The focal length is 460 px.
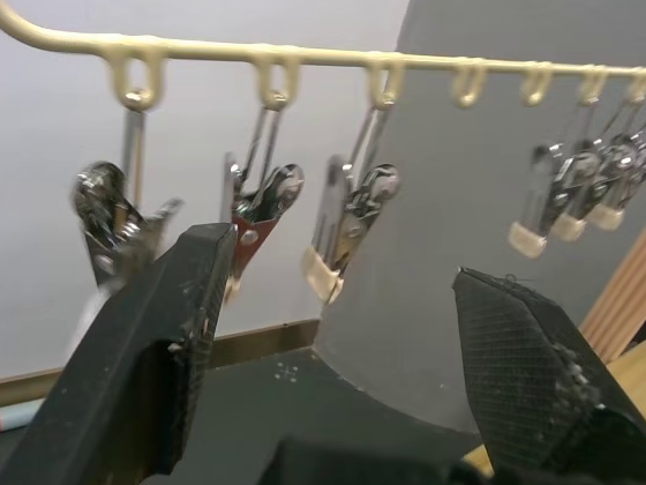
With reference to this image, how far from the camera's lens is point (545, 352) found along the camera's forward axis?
2.87 inches

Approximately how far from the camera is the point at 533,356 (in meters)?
0.074

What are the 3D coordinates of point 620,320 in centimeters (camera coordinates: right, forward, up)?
(32.1, 49.3, -8.4)

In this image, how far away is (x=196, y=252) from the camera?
8.0 centimetres

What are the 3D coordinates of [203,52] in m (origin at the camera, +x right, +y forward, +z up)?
(-0.036, 0.135, 0.057)

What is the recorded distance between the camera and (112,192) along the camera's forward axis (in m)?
0.156

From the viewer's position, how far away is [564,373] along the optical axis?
0.226 ft

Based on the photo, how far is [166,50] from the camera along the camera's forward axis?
0.426ft

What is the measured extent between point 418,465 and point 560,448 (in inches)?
1.07

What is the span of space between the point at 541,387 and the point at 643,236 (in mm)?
477

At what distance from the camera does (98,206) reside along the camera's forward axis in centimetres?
16.4

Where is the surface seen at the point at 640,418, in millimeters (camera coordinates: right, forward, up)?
(44, 64, -25)

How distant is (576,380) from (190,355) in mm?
56

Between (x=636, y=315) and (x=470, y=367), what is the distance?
49.4cm

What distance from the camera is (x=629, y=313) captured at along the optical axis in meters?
0.484

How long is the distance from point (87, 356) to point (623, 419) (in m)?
0.073

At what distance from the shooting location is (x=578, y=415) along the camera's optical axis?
0.064m
